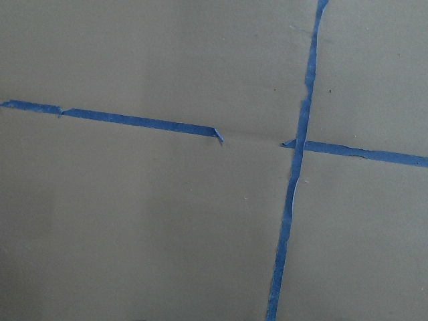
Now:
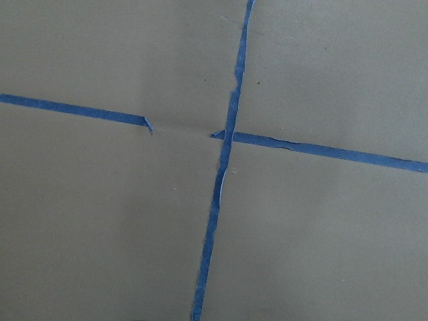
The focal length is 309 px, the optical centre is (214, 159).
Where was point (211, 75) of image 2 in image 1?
[281, 85]
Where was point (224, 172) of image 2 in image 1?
[296, 181]
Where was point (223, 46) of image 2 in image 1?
[293, 55]
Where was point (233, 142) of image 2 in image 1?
[305, 151]
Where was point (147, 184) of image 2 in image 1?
[218, 194]
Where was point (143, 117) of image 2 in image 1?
[213, 128]
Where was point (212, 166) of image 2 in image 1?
[283, 175]
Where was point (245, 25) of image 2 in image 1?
[314, 33]
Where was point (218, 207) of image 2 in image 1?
[290, 217]
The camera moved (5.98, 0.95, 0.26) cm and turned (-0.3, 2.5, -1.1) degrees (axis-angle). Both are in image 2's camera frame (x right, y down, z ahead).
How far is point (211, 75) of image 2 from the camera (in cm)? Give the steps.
Match in image 1: (281, 85)
Lens distortion: small
With the camera's turn undone = (281, 85) rotated by (0.3, -2.5, 1.1) degrees = (268, 85)
Disparity in x = 268 − 211 = 57 px
Pixels from centre = 268 − 214 = 54 px
Depth = (focal length × move right − pixels from centre × move ahead) ÷ disparity = (309 × 5.98 − 54 × 0.26) ÷ 57 = (1847.82 − 14.04) ÷ 57 = 1833.78 ÷ 57 = 32.2 cm
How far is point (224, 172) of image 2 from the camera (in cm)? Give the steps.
Match in image 1: (296, 181)
Lens distortion: small
With the camera's turn undone = (296, 181) rotated by (0.3, -2.5, 1.1) degrees = (281, 181)
Disparity in x = 281 − 224 = 57 px
Pixels from centre = 281 − 214 = 67 px
Depth = (focal length × move right − pixels from centre × move ahead) ÷ disparity = (309 × 5.98 − 67 × 0.26) ÷ 57 = (1847.82 − 17.42) ÷ 57 = 1830.4 ÷ 57 = 32.1 cm
